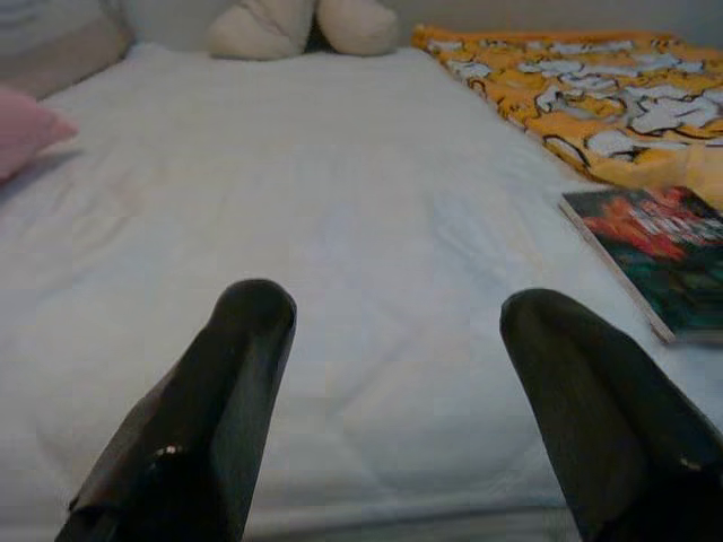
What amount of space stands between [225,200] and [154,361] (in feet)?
0.73

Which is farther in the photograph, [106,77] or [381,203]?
[106,77]

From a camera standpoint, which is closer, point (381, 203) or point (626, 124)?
point (381, 203)

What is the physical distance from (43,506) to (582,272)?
0.41 meters

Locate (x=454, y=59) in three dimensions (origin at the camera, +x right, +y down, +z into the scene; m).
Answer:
(0.198, -0.483, 1.025)

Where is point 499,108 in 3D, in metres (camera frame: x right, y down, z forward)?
(0.222, -0.275, 0.760)

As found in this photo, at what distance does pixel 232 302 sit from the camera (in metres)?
0.09

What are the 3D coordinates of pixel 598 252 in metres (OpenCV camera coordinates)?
(0.204, -0.019, 0.402)

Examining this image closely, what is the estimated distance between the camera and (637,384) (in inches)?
2.59

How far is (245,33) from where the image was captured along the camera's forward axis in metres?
1.04

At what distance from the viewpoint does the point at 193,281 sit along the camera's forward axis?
14.57 inches

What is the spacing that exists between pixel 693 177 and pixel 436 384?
15.01 inches

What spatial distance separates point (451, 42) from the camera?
1174 mm

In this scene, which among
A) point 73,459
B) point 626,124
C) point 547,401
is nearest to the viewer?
point 547,401

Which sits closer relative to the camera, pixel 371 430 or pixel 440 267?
pixel 371 430

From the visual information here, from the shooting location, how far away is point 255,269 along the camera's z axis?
384 mm

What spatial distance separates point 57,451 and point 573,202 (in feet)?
1.54

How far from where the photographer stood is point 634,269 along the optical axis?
374 millimetres

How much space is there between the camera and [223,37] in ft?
3.44

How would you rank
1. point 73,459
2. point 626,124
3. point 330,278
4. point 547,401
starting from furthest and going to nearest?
point 626,124 > point 330,278 > point 73,459 > point 547,401

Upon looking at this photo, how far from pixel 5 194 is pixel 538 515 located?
576mm

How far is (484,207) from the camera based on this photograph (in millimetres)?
477

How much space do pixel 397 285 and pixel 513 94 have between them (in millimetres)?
585
